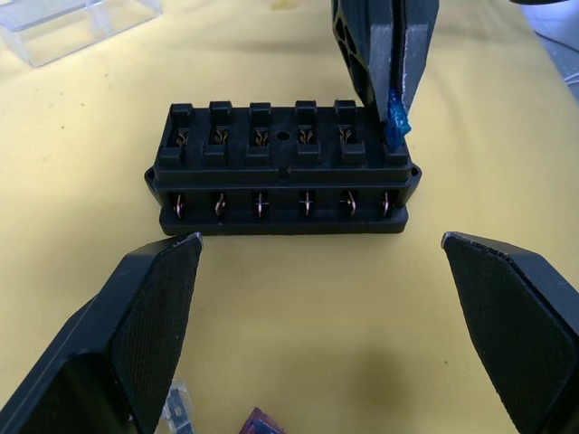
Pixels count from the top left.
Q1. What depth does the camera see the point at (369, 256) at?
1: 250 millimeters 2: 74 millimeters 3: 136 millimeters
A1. 3

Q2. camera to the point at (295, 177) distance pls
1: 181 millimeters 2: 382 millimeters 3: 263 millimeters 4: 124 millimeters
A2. 4

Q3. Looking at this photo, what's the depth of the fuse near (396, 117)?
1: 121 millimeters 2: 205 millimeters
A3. 1

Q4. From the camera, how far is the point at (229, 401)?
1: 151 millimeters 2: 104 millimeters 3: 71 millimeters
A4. 2

